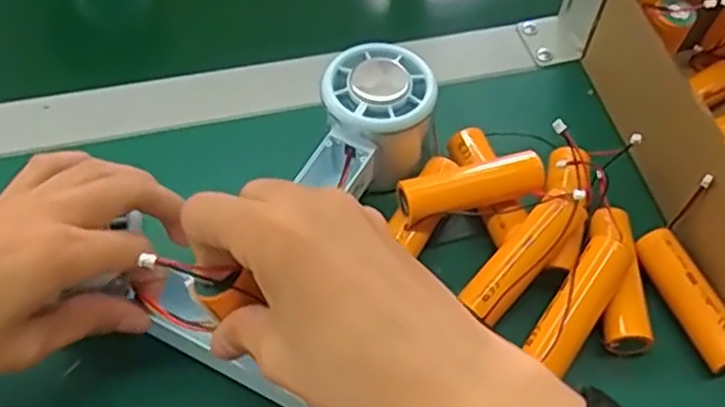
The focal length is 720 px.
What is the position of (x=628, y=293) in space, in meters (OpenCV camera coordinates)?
(0.125, 0.042, 0.338)

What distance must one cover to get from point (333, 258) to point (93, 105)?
27.7 cm

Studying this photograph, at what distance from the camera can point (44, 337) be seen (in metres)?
0.270

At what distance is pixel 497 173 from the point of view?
353 mm

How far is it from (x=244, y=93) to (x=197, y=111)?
31mm

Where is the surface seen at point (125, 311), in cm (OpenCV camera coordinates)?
(-9.8, 4.5, 29.8)

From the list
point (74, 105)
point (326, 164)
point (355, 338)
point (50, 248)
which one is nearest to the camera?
point (355, 338)

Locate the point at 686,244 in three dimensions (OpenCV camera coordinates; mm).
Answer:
(163, 20, 363)

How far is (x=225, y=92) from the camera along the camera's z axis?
0.448 m

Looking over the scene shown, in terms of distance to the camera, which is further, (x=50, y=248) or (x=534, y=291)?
(x=534, y=291)

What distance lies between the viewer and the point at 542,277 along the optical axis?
1.141ft

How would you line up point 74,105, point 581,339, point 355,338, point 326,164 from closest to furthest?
point 355,338 → point 581,339 → point 326,164 → point 74,105

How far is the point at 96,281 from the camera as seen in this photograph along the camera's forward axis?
0.971 ft

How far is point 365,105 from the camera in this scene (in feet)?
1.159

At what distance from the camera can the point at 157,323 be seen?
0.308 metres

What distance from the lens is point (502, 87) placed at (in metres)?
0.450

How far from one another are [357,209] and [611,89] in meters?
0.257

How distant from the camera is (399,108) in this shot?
13.99 inches

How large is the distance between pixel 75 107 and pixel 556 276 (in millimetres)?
291

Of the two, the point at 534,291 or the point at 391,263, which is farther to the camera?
the point at 534,291

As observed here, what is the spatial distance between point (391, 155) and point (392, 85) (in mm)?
39

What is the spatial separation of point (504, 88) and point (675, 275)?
0.526 ft

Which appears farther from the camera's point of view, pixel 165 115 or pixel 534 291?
pixel 165 115
